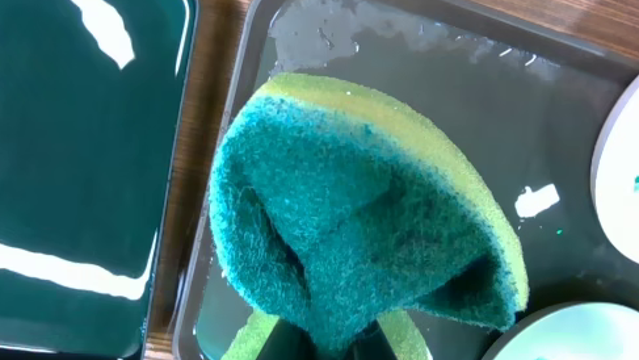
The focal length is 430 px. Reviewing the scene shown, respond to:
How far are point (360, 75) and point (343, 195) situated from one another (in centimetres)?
19.9

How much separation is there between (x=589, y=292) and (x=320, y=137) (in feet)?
1.14

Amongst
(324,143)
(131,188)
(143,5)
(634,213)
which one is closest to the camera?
(324,143)

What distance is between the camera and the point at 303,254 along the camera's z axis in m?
0.08

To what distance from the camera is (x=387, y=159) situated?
7.1 centimetres

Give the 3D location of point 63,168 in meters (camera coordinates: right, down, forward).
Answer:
(-0.156, -0.007, 0.262)

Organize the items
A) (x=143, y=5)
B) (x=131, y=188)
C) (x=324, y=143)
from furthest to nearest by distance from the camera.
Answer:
1. (x=131, y=188)
2. (x=143, y=5)
3. (x=324, y=143)

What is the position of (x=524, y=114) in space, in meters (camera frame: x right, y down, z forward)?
(0.137, -0.043, 0.279)

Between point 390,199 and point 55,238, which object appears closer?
point 390,199

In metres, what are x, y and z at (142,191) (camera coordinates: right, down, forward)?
(-0.111, 0.007, 0.270)

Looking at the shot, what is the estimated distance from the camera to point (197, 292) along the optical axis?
293 millimetres

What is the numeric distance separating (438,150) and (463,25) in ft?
0.70

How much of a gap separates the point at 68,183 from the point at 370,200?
25.0 cm

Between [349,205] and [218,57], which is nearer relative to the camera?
[349,205]

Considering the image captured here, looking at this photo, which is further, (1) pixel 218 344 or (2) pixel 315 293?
(1) pixel 218 344

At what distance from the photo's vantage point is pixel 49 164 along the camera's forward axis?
0.856ft

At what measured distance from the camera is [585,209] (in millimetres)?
305

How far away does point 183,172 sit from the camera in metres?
0.27

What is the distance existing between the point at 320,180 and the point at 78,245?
25.9 centimetres

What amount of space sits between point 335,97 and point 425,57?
0.21 metres

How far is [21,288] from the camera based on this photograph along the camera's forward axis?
0.28m

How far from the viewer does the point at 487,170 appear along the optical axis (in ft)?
0.95

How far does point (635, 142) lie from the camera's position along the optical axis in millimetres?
276
